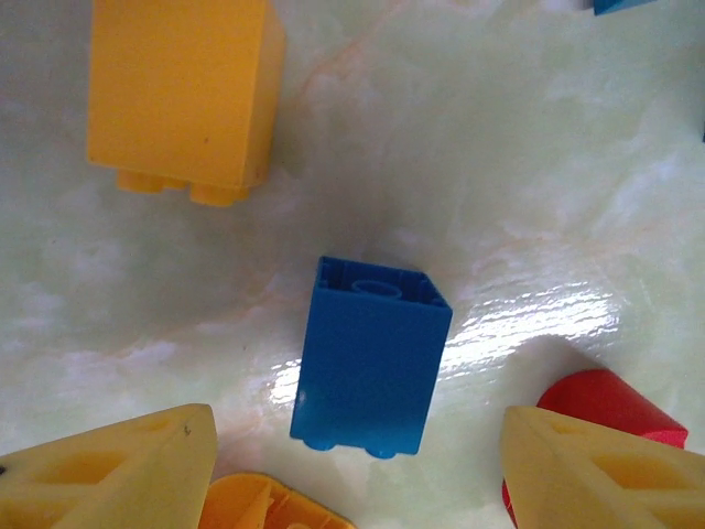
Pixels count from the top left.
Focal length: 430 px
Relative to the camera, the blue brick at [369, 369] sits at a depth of 0.098m.
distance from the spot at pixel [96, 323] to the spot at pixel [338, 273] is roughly 0.074m
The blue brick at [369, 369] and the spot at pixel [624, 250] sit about 0.086m from each other.
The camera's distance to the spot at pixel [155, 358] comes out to 0.130m.
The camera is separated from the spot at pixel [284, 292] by 0.127m.
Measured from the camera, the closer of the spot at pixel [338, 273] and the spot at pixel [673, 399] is the spot at pixel [338, 273].
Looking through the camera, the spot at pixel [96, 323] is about 0.127m away.
